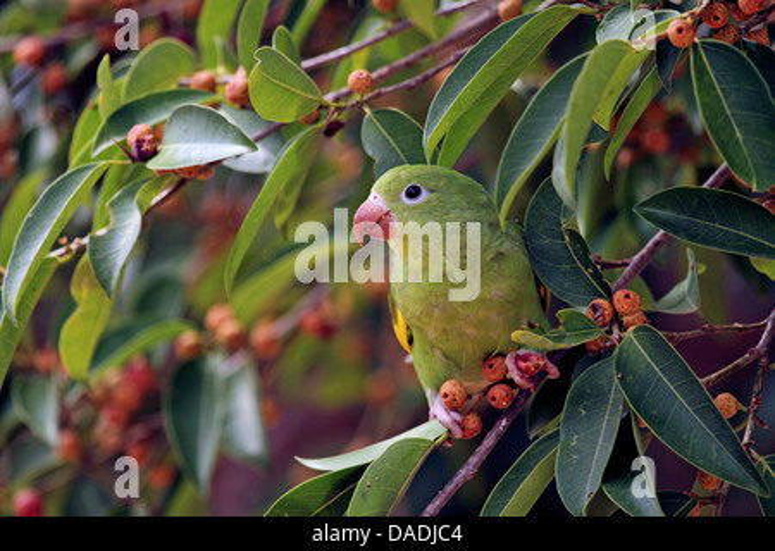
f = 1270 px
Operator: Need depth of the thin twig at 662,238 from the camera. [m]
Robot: 0.545 m
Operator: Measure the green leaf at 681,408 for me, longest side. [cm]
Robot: 7.8 cm
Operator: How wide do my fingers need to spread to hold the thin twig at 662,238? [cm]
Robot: 0.6 cm
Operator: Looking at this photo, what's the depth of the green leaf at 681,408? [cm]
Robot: 48.5 cm
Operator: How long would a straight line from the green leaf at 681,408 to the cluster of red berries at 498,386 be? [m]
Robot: 0.093 m
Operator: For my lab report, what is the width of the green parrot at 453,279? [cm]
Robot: 6.3 cm
